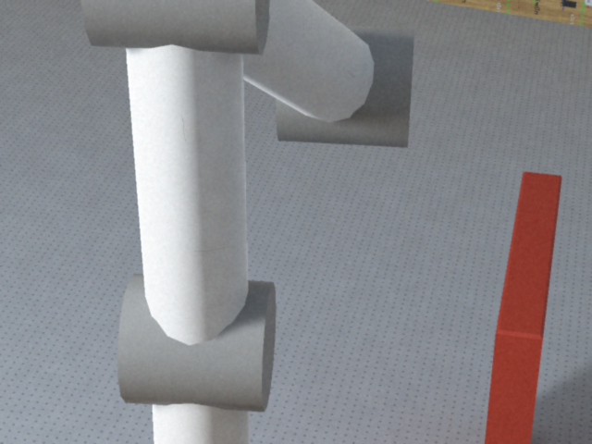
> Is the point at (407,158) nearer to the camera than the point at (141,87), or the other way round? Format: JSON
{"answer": "point at (141,87)"}
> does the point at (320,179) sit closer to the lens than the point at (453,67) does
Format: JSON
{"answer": true}
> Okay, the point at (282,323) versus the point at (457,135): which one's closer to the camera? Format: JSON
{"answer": "point at (282,323)"}
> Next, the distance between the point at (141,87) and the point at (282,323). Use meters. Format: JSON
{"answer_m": 1.9}
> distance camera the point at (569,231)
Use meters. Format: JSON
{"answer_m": 3.0}
